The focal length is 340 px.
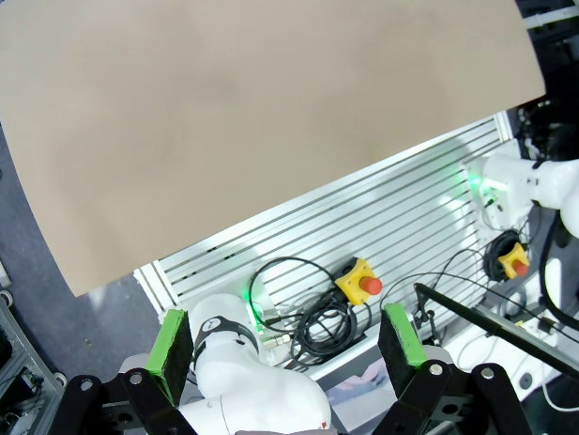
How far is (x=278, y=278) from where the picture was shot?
0.744 m

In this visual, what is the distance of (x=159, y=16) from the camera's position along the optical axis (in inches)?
18.78

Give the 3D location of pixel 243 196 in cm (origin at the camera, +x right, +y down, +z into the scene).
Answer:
(-7.6, -3.4, 55.9)

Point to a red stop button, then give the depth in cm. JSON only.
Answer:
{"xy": [364, 281], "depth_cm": 70.8}

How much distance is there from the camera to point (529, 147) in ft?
5.577

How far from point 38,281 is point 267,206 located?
4.474 feet

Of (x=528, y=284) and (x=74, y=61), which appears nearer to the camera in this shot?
(x=74, y=61)

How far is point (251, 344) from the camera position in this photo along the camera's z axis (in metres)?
0.564

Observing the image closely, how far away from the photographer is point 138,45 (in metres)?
0.478

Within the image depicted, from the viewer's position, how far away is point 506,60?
64.7 cm

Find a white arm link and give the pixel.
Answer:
(249, 371)

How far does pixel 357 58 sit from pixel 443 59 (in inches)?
8.04

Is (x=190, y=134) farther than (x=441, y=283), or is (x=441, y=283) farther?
(x=441, y=283)

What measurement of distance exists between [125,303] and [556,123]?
241.6 centimetres

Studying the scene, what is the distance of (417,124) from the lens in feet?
2.010

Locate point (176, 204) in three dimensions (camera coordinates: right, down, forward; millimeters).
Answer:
(-183, -22, 536)

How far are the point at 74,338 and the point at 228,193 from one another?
1.374 meters

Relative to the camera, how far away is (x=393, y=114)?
0.598 meters
